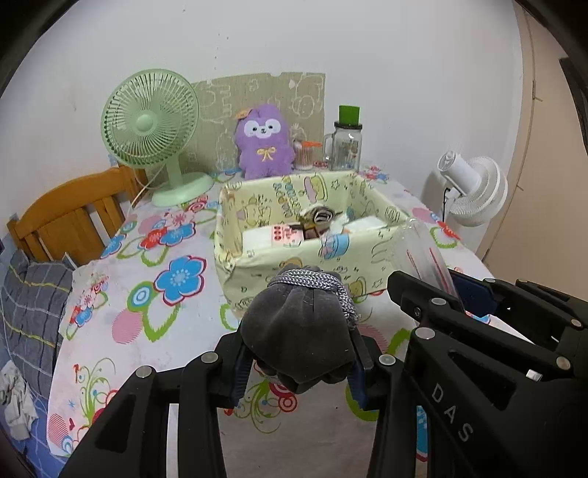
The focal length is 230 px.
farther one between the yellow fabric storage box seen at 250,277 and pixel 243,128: pixel 243,128
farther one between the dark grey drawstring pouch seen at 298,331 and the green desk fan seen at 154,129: the green desk fan
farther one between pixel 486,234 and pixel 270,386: pixel 486,234
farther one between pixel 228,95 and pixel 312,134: pixel 312,134
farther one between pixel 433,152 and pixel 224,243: pixel 433,152
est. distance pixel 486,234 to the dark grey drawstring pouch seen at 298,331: 1.44 metres
